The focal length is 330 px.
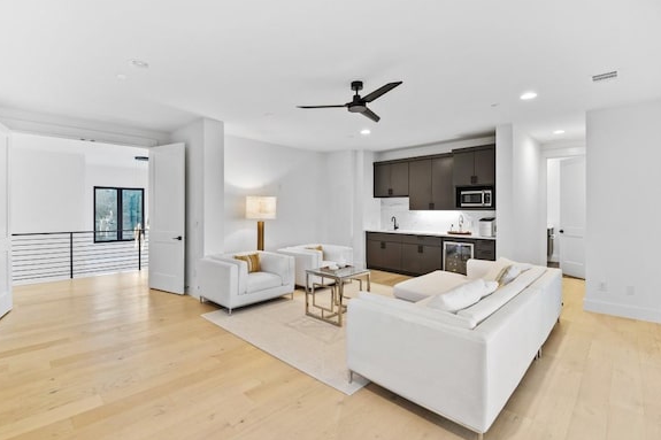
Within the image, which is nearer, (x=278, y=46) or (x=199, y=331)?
(x=278, y=46)

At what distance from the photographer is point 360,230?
722 cm

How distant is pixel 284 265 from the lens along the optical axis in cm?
476

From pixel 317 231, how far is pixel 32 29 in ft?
18.9

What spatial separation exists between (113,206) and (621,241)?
39.9ft

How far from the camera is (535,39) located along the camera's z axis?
2496 millimetres

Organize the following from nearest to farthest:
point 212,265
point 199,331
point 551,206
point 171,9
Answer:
point 171,9 < point 199,331 < point 212,265 < point 551,206

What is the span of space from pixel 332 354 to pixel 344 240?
4.28m

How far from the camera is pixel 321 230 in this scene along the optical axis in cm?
754

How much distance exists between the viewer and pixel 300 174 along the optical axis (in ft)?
23.0

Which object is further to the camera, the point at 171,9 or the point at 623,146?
the point at 623,146

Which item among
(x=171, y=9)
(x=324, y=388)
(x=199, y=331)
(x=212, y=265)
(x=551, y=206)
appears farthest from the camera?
(x=551, y=206)

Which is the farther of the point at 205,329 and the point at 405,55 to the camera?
the point at 205,329

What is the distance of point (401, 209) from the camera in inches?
292

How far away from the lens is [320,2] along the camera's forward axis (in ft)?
6.54

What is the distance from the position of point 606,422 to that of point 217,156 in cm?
482

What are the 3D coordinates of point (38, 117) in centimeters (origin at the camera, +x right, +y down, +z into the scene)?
(-392, -137, 426)

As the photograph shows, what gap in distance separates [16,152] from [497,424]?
1007 cm

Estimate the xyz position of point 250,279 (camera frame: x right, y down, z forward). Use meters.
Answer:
(-1.07, 0.78, 4.38)

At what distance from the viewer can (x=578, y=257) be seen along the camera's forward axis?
6.45 meters

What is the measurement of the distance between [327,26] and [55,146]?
7.79 meters

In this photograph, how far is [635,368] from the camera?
295 centimetres

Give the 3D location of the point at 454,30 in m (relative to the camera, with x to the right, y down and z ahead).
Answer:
(0.87, -1.34, 2.35)
